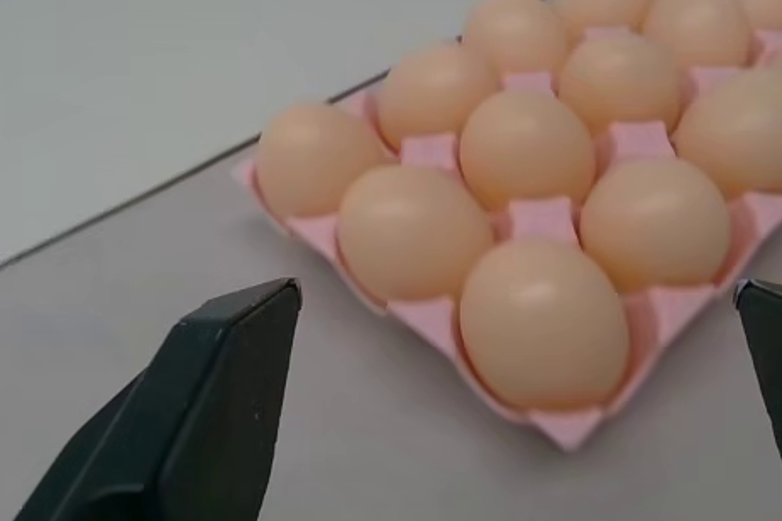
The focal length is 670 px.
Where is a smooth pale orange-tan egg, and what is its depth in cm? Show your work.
Pixel: (544, 325)
Opposite edges: (545, 241), (545, 408)
Apparent span = 408 - 241 = 167 px
True span ~ 4.0 cm
Depth = focal length * true span / apparent span = 670 * 4.0 / 167 = 16.0 cm
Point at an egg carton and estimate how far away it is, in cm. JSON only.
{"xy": [660, 312], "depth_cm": 15.8}
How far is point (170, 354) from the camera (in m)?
0.073
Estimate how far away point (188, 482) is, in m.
0.064
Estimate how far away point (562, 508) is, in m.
0.151
